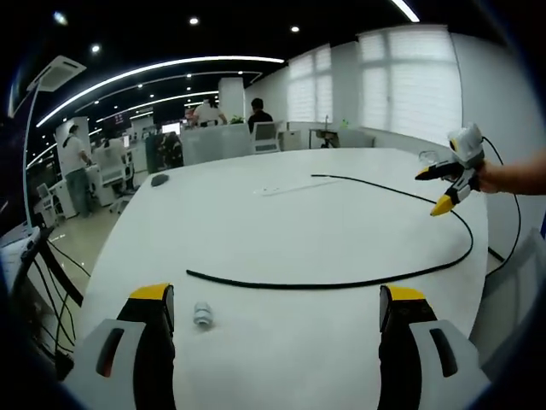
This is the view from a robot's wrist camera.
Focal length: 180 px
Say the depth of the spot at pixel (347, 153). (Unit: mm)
around 1159 mm
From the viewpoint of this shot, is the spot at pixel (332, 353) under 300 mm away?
yes
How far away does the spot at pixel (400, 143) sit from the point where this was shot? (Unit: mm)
around 2055 mm
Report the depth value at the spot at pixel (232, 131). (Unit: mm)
around 1023 mm
